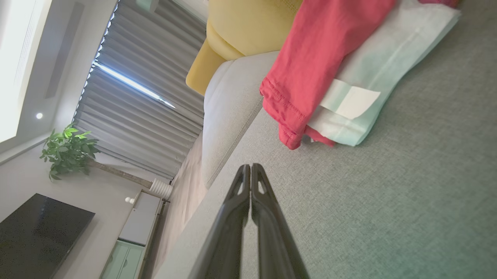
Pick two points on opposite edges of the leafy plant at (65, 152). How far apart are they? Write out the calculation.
Physical span ~ 82.8 cm
Edge pixels: (41, 158), (94, 145)
Apparent span = sqrt((94 - 41)**2 + (158 - 145)**2) = 55 px
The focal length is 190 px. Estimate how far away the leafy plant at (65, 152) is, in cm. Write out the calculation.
Depth = focal length * physical span / apparent span = 190 * 82.8 / 55 = 286.0 cm
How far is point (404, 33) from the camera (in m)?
0.143
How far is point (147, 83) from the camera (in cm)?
329.1
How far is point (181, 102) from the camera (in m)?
3.524
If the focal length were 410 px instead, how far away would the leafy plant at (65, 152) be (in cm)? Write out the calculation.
Depth = focal length * physical span / apparent span = 410 * 82.8 / 55 = 617.2 cm
